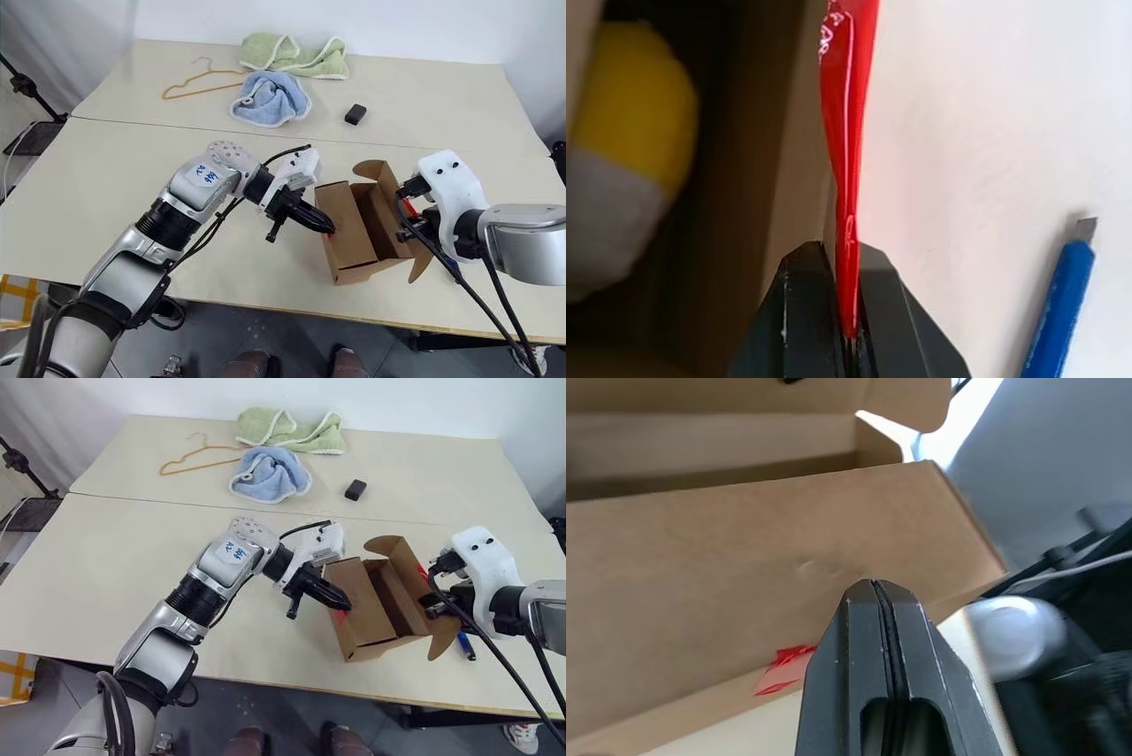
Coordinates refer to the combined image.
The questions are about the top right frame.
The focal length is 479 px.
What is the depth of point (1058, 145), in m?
0.200
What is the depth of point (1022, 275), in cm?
19.3
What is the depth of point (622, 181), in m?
0.130
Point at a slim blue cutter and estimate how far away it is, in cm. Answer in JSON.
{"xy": [1048, 335], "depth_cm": 18.9}
